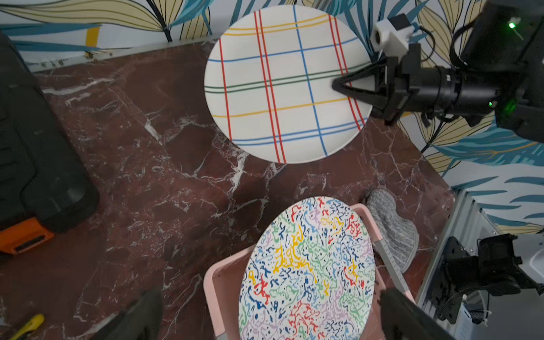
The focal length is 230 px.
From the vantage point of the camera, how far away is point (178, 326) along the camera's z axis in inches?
11.74

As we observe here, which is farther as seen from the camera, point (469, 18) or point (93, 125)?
point (469, 18)

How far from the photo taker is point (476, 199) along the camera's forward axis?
71.5 cm

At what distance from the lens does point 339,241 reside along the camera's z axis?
1.222 feet

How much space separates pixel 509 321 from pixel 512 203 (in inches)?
11.68

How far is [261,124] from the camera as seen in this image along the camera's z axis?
366 millimetres

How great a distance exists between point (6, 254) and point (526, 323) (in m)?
1.006

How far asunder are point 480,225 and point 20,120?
1.009m

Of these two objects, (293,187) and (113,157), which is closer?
(113,157)

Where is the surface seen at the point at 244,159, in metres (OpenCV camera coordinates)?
(-0.053, -0.019, 0.444)

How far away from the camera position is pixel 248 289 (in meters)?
0.285

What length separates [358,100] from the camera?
1.142 ft

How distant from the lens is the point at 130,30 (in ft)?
1.443

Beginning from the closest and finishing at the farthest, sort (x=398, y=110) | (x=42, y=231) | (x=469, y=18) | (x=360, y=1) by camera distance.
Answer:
(x=42, y=231) < (x=398, y=110) < (x=469, y=18) < (x=360, y=1)

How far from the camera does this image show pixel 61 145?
10.39 inches

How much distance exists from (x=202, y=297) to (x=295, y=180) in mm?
259

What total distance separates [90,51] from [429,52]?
2.673 ft

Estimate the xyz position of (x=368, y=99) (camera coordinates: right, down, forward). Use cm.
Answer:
(13.7, -9.4, 32.3)

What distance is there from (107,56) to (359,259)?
1.902ft

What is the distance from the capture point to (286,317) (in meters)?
0.318

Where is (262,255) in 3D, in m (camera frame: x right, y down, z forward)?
(-0.012, 0.105, 0.298)

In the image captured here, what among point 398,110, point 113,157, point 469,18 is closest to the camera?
point 398,110

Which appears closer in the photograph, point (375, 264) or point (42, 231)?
point (42, 231)
